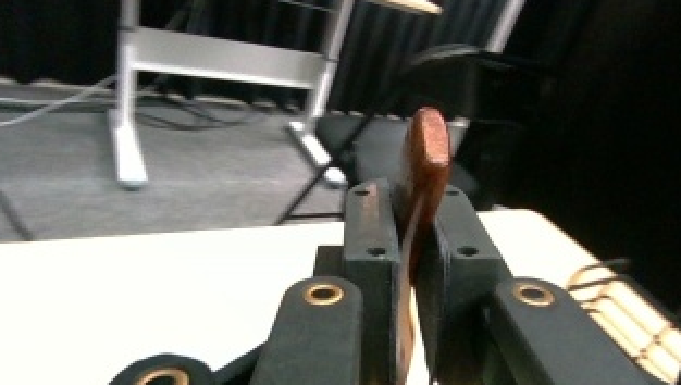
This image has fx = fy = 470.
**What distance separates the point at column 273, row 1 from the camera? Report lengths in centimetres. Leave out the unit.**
198

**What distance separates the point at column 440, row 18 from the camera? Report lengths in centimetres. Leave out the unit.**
238

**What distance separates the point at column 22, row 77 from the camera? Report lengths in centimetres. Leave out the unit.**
187

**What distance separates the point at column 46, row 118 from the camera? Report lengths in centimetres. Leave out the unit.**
174

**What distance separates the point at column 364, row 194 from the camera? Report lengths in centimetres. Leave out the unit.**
11

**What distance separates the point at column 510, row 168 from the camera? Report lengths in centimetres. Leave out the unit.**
178

